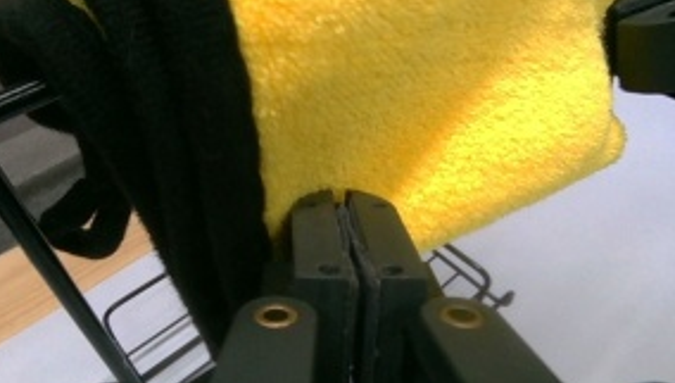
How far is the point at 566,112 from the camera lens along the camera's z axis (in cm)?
14.0

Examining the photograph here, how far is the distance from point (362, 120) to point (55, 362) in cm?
30.4

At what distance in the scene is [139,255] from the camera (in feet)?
1.27

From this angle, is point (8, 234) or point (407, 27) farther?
point (8, 234)

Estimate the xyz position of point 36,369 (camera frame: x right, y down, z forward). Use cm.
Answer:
(-19.3, 11.5, 31.0)

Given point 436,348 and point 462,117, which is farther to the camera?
point 462,117

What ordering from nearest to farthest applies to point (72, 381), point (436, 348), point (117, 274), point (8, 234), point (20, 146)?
point (436, 348) < point (72, 381) < point (117, 274) < point (8, 234) < point (20, 146)

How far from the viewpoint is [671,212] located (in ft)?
1.40

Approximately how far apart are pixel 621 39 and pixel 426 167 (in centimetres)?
7.0

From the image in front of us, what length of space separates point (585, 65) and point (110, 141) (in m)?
0.12

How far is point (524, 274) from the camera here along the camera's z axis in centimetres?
38.0

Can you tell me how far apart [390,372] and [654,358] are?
33.8cm

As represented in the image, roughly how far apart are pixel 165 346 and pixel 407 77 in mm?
274

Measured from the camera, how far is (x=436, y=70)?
124 millimetres

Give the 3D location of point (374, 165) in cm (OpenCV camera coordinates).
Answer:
(0.8, -0.6, 11.7)

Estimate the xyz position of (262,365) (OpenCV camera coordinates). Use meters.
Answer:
(-0.007, 0.017, 0.050)

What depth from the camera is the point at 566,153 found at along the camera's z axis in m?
0.14

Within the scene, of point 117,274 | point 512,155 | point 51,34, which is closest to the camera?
point 51,34

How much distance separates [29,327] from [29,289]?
2.05 inches

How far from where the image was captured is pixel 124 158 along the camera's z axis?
0.315 feet

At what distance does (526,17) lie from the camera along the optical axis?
0.431ft

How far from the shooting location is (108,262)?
38.4 cm

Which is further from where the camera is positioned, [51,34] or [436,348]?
[51,34]
